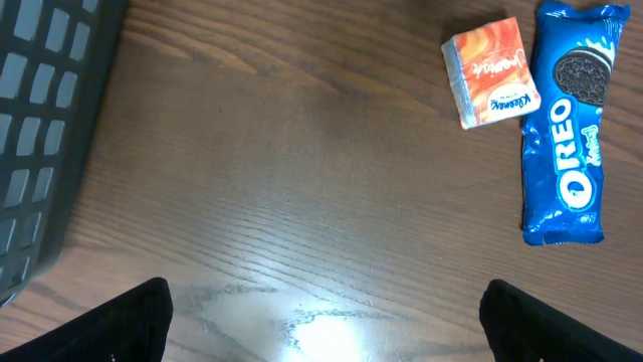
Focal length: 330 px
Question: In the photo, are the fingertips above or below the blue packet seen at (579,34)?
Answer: In the photo, the fingertips are below the blue packet seen at (579,34).

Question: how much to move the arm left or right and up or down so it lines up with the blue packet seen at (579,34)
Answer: 7.6 inches to the right and 2.6 inches up should do it.

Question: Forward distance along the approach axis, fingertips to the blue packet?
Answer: 7.8 inches from the fingertips.

